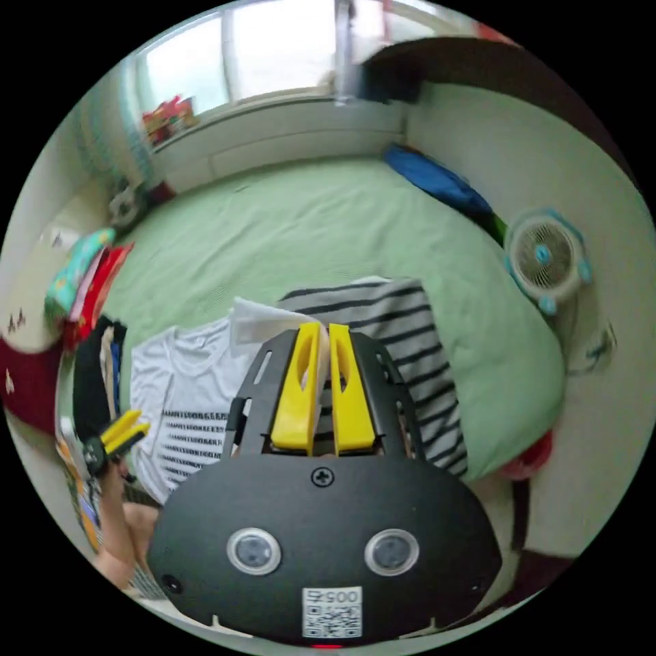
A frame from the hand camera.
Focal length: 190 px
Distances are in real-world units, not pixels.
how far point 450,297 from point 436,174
About 691 mm, straight-line.
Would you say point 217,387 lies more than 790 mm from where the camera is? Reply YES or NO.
NO
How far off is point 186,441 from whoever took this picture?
Maybe 310 mm.
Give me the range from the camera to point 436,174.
Somewhere near 606 mm.
